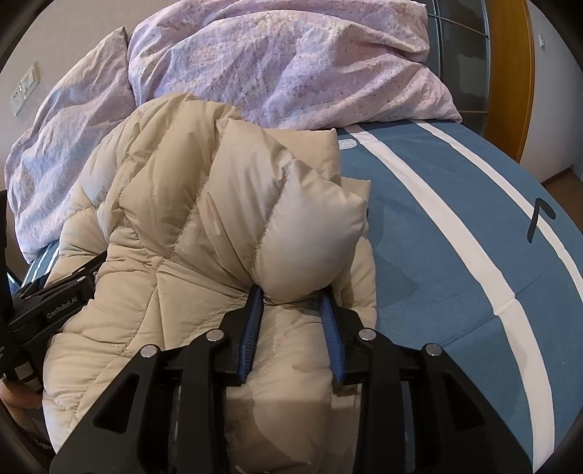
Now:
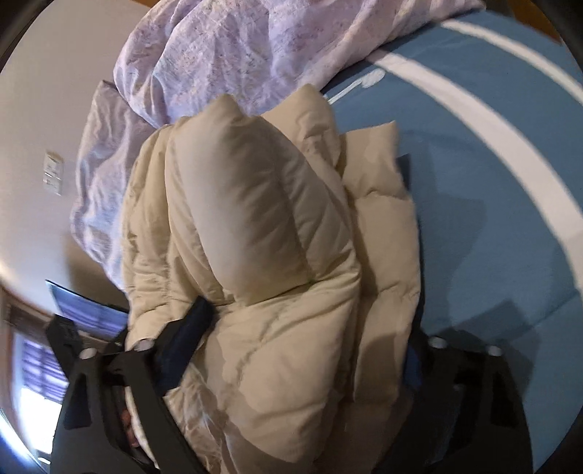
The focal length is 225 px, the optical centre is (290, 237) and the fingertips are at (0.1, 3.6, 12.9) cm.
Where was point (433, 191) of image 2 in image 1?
[381, 236]
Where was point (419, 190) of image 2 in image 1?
[371, 232]
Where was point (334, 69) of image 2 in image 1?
[317, 125]
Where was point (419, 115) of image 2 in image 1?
[379, 183]
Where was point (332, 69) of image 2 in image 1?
[315, 124]
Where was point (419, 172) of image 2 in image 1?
[372, 220]
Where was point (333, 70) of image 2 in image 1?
[315, 125]
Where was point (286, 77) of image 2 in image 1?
[275, 114]
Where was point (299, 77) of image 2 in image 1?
[284, 118]
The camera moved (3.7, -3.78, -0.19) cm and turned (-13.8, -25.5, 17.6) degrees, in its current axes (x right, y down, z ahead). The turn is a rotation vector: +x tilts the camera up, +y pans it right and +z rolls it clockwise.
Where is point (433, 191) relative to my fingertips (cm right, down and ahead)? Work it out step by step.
In image 1: (381, 236)
Lens distortion: too large to triangulate
Depth ≈ 11.5 cm
Right of the camera ≈ 8.7 cm
Down from the camera ≈ -2.8 cm
Offset = (right, down, depth) - fingertips = (8.7, -2.8, 11.5) - (0.1, 3.6, 12.9) = (8.6, -6.4, -1.4) cm
Between the fingers? no
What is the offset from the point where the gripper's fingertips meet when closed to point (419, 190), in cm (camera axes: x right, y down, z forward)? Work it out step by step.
In image 1: (371, 232)
Lens distortion: too large to triangulate
Depth ≈ 12.3 cm
Right of the camera ≈ 8.1 cm
Down from the camera ≈ -3.0 cm
Offset = (right, down, depth) - fingertips = (8.1, -3.0, 12.3) - (0.1, 3.6, 12.9) = (8.0, -6.6, -0.6) cm
Between the fingers? no
